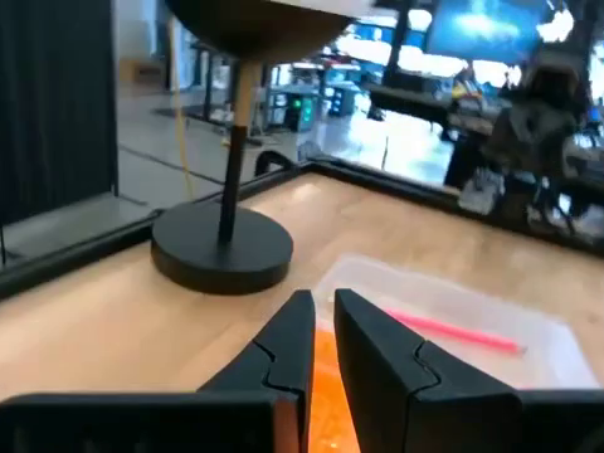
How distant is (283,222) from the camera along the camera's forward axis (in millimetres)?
564

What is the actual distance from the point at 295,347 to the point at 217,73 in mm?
4333

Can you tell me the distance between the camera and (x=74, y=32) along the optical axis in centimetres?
191.4

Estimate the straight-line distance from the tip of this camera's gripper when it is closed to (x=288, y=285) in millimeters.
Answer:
318

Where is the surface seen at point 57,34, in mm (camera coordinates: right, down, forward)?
(-1140, -893, 1840)

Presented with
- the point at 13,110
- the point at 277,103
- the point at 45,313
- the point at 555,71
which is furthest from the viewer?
the point at 277,103

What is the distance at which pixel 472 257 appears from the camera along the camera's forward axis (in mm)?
555

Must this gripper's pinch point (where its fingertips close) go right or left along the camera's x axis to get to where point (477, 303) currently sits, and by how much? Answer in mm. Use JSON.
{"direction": "right", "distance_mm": 165}

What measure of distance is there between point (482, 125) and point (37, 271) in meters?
0.490

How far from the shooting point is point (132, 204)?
231.8cm

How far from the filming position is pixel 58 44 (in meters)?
1.859

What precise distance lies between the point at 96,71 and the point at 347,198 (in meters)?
1.965

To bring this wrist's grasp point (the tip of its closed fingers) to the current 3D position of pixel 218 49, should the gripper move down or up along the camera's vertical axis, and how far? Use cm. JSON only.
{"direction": "up", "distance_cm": 15.9}

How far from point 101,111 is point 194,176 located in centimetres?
80.9

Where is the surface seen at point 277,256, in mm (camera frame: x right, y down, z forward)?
(-26, 30, 418)

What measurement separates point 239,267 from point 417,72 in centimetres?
100.4

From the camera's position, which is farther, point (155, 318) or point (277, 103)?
point (277, 103)

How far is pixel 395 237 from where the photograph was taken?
57.6 centimetres

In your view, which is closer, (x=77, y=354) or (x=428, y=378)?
(x=428, y=378)

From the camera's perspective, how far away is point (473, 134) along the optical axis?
49.6cm

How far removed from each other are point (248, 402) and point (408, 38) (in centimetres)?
128.7

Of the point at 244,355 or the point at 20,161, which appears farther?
the point at 20,161

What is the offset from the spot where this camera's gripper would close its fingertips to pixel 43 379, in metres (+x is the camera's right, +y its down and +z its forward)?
(-0.185, 0.086, 0.162)

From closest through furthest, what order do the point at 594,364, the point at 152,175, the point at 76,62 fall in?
the point at 594,364 → the point at 76,62 → the point at 152,175

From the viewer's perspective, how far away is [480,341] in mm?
380

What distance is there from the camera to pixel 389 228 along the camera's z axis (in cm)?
60.1

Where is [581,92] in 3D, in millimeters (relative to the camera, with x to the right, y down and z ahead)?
(305, -146, 456)
